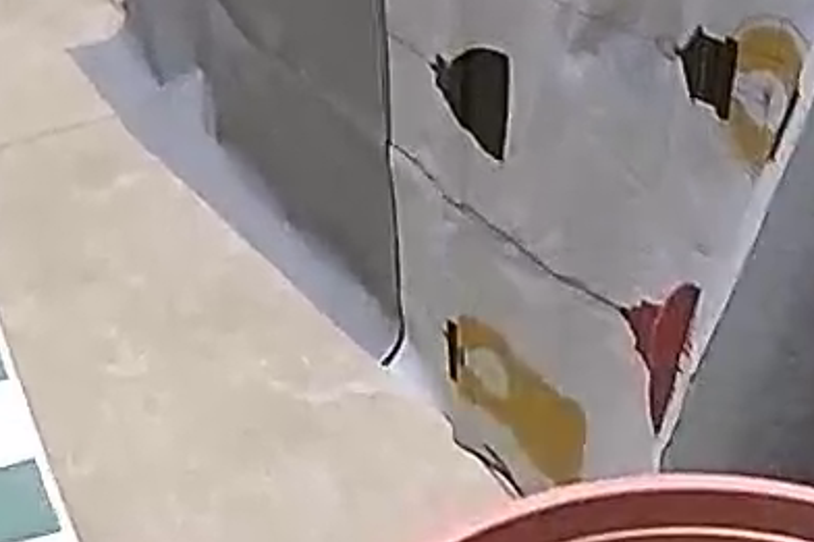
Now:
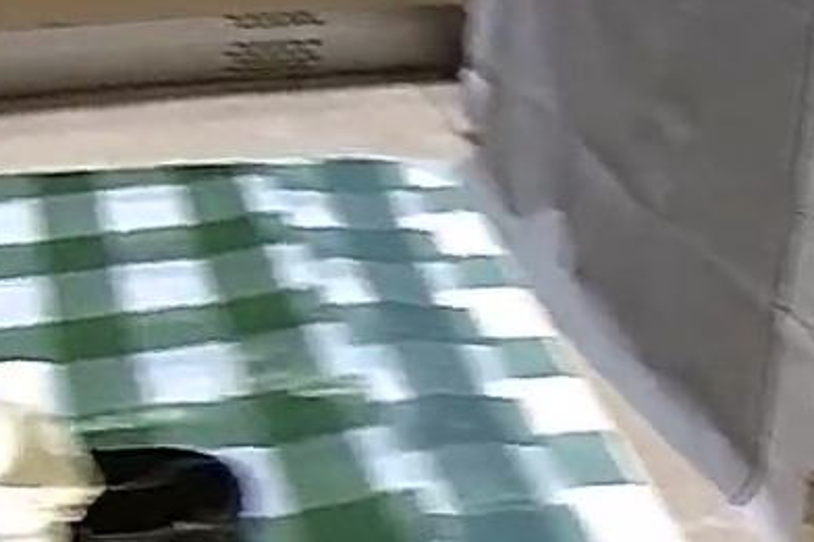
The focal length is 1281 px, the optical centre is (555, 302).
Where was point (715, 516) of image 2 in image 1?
[361, 381]
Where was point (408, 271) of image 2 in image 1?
out of view
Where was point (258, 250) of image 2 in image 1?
out of view
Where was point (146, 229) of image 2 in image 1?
out of view
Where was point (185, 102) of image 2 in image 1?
out of view
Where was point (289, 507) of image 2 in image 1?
out of view
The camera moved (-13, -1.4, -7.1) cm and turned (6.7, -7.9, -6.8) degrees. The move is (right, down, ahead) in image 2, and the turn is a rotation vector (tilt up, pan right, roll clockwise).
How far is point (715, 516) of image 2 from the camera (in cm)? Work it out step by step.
Match in image 1: (361, 381)
Lens distortion: small
Without the rotation = (361, 381) rotated by (-6.7, 7.9, 6.8) degrees = (521, 518)
Disparity in x = 521 - 715 = -194 px
Pixels from centre = 521 - 555 = -34 px
Depth = (focal length · move right - pixels from centre · move ahead) / disparity = (1281 · (-13) - (-34) · (-7.1)) / (-194) = (-16653 - 241.4) / (-194) = -16894.4 / (-194) = 87.1 cm
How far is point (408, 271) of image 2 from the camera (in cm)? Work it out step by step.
Match in image 1: out of view, so can't triangulate
Depth ≈ 48.6 cm
